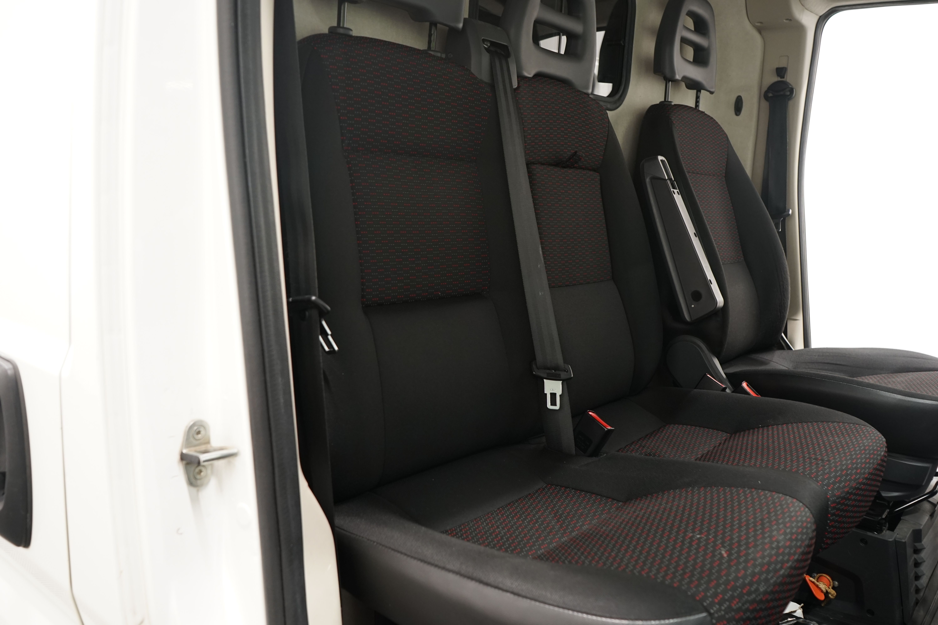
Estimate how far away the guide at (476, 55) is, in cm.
131.0
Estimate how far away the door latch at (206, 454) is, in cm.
82.0
